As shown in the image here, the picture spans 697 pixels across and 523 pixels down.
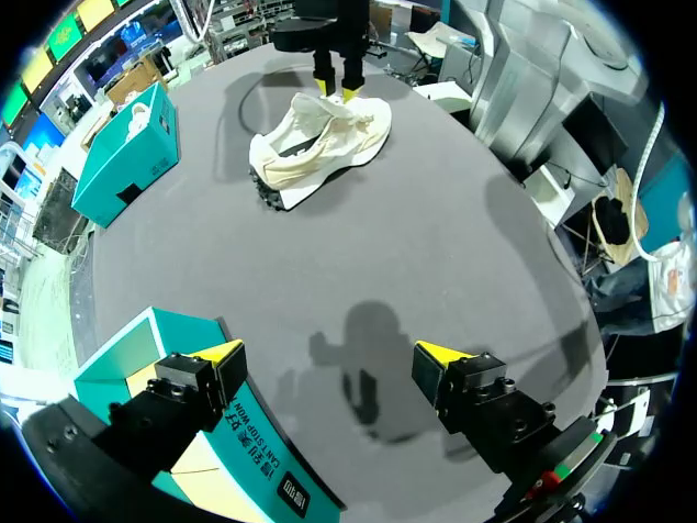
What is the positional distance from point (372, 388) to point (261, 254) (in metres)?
0.248

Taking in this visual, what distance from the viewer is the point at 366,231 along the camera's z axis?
34.2 centimetres

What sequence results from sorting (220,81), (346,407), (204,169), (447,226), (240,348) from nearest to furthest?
(240,348) → (346,407) → (447,226) → (204,169) → (220,81)

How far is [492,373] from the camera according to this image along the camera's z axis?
2.56 inches

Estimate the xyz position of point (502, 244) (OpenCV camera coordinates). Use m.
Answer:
(0.264, -0.029, 0.335)

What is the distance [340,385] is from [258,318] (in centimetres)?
14.6

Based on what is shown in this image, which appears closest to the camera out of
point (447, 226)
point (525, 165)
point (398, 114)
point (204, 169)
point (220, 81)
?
point (447, 226)

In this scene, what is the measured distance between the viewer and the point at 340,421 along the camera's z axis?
0.850ft

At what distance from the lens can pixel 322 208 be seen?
0.355m

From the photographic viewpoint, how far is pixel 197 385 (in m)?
0.055

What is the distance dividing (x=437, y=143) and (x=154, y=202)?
62.3cm

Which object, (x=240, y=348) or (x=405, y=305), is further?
(x=405, y=305)

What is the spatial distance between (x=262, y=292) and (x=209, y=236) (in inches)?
5.76

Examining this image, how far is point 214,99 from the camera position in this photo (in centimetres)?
48.8

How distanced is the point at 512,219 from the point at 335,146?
339 mm

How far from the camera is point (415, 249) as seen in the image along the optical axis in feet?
1.091

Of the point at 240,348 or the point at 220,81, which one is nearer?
the point at 240,348

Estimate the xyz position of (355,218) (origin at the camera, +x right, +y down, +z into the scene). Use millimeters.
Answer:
(10, -66, 349)

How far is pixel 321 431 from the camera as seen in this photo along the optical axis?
25.4cm

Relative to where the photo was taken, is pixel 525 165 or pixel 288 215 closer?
pixel 288 215

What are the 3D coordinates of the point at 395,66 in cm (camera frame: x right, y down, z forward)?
(46.2, -181.8, 156.9)

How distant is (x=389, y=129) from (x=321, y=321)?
351mm

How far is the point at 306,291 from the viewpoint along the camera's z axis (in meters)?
0.315
